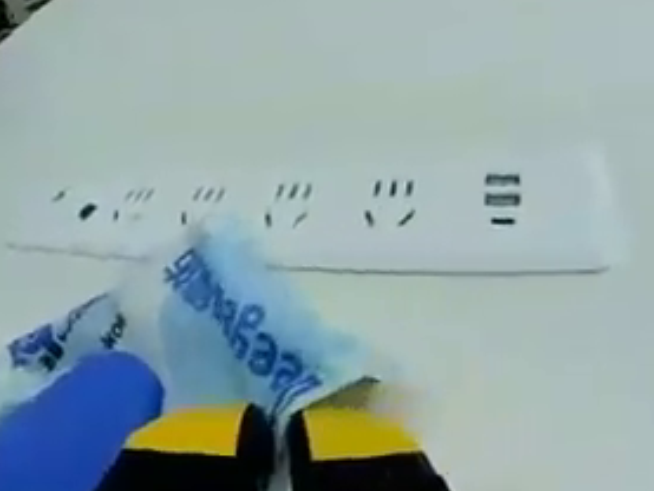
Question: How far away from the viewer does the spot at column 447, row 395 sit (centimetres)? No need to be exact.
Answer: 14

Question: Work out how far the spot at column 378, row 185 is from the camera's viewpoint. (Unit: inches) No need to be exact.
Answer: 8

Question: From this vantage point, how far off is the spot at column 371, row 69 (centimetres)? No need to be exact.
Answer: 26

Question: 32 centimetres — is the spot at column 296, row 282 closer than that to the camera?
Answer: Yes.

